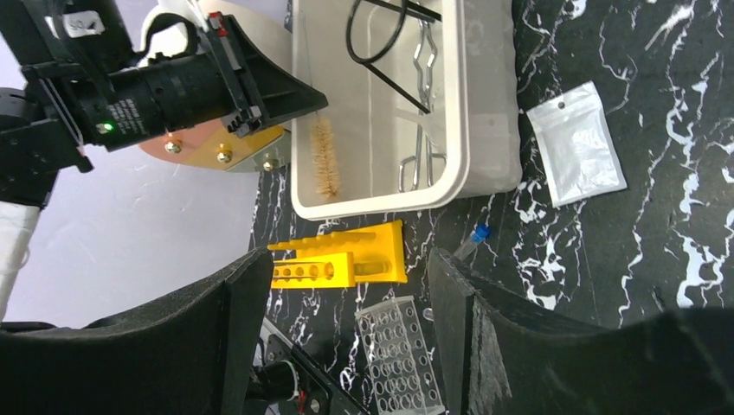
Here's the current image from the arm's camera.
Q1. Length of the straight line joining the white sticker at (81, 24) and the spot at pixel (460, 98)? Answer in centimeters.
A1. Around 25.5 cm.

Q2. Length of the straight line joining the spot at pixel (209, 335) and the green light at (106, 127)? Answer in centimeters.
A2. Around 26.7 cm.

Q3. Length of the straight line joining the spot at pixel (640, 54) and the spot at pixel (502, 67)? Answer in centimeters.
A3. Around 10.5 cm.

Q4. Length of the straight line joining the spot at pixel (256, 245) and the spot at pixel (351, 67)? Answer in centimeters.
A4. Around 45.4 cm.

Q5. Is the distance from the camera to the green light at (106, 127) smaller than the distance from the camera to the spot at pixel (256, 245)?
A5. Yep.

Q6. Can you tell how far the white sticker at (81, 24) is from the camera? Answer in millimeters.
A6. 244 mm or so.

